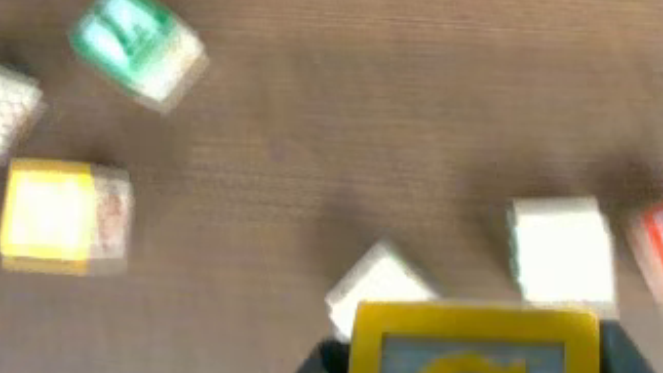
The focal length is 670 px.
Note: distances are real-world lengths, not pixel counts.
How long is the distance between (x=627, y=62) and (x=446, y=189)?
3.60 inches

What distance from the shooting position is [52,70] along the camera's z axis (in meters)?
0.30

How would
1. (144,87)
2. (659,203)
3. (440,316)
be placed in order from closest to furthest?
(440,316)
(659,203)
(144,87)

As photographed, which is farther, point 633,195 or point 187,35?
point 187,35

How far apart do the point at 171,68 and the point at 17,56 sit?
7.3 cm

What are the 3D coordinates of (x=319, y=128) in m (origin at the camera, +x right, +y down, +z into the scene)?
(-0.004, -0.024, 0.279)

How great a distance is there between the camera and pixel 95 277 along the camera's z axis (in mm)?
292

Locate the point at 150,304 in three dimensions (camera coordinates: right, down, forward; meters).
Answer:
(-0.069, 0.046, 0.286)

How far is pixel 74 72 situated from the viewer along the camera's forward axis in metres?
0.30

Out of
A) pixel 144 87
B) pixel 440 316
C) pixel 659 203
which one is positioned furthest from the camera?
pixel 144 87

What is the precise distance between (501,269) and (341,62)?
0.352 ft

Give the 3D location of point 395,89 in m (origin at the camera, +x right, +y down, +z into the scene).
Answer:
(0.027, -0.040, 0.274)

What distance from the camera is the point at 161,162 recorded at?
291mm

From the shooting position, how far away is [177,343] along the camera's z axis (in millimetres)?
282

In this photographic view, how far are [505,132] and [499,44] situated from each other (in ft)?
0.12

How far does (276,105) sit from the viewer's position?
28.3cm

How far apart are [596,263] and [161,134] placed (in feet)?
0.60

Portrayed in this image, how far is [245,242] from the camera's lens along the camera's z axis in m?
0.28

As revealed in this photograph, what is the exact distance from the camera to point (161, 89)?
287 mm

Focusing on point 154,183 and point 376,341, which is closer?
point 376,341

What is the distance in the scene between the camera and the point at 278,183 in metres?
0.28

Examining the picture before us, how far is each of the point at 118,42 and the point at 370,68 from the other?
9.6cm

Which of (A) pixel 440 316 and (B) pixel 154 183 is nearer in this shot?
(A) pixel 440 316
